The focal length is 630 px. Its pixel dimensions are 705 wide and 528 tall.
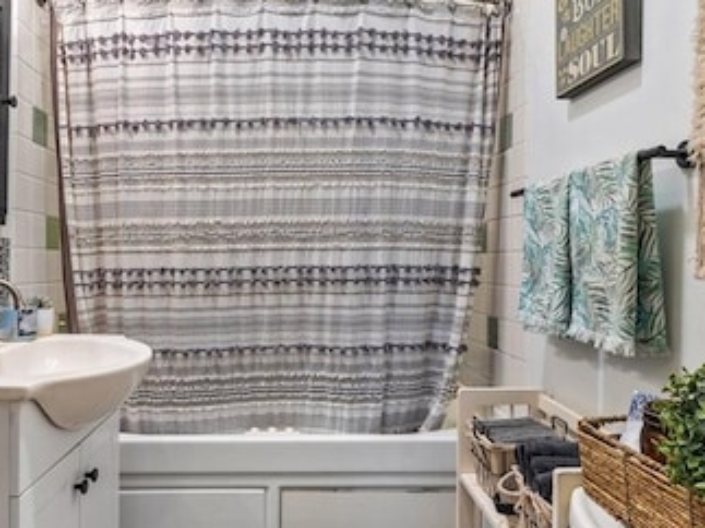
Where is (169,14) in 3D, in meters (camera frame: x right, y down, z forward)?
(-0.66, -0.90, 2.19)

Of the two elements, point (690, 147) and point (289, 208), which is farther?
point (289, 208)

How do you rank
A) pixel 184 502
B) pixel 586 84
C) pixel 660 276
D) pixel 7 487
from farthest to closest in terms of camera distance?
1. pixel 184 502
2. pixel 586 84
3. pixel 660 276
4. pixel 7 487

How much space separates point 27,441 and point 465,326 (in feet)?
5.17

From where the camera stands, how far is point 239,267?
2226 mm

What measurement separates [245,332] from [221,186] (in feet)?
1.75

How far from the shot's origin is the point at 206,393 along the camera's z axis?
2.24 m

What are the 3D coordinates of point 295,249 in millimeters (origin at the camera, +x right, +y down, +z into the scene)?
(-212, -52, 2253)

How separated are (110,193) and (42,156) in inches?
12.7

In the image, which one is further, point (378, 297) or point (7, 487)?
point (378, 297)

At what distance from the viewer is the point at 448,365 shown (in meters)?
2.34

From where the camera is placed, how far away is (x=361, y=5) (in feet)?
7.49

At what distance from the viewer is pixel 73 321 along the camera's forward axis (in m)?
2.29

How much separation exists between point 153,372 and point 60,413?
0.94 m

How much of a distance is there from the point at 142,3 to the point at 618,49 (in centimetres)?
159

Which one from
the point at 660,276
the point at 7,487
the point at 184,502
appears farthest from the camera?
the point at 184,502

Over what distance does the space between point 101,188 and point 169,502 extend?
111 centimetres

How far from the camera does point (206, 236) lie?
2.21 m

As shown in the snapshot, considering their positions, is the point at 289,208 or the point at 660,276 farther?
the point at 289,208

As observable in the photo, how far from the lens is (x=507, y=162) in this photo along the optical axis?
236 centimetres

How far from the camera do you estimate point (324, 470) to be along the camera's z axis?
6.99 feet

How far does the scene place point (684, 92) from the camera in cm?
130

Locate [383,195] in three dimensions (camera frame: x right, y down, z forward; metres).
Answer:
(0.10, -0.25, 2.28)
